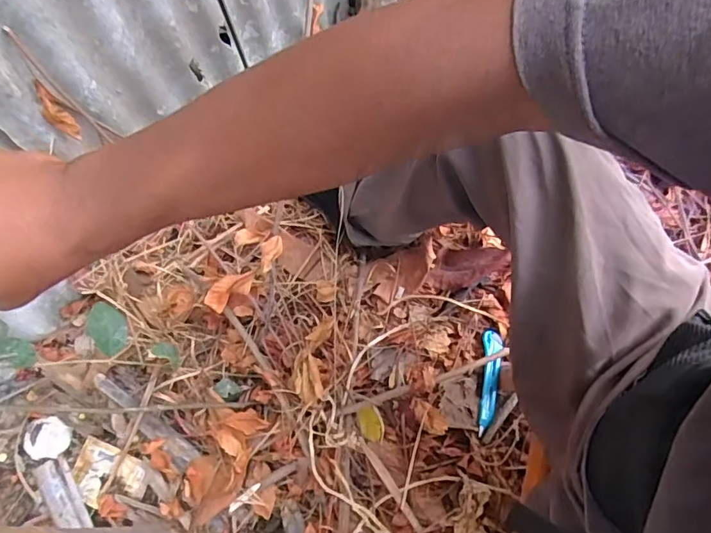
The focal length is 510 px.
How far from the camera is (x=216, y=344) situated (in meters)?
0.763

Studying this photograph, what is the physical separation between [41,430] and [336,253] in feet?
1.617

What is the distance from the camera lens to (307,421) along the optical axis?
0.694m

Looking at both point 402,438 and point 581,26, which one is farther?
point 402,438

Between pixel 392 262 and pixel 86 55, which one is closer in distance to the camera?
pixel 86 55

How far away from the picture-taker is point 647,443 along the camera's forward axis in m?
0.372

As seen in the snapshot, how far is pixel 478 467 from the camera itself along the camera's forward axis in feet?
2.261

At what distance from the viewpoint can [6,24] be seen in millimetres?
545

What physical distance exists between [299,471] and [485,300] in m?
0.374

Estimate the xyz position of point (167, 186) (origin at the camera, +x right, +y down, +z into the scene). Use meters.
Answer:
(-0.092, -0.040, 0.252)

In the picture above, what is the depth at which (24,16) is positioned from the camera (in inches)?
21.59

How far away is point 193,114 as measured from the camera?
246mm

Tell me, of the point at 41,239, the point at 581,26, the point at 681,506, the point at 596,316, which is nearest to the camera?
the point at 581,26

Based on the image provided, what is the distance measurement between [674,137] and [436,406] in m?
0.612

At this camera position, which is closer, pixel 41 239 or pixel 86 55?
pixel 41 239

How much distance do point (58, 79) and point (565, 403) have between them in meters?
0.670

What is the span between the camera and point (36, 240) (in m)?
0.270

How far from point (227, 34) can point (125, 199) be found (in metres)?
0.630

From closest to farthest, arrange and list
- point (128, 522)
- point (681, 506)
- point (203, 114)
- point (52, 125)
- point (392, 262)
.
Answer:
1. point (203, 114)
2. point (681, 506)
3. point (52, 125)
4. point (128, 522)
5. point (392, 262)

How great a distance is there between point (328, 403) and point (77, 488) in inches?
14.04

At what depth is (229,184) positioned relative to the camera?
25.1 centimetres

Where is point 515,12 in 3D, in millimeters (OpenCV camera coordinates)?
(57, -91, 178)

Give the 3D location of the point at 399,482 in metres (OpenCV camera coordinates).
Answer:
(0.061, 0.301, 0.707)
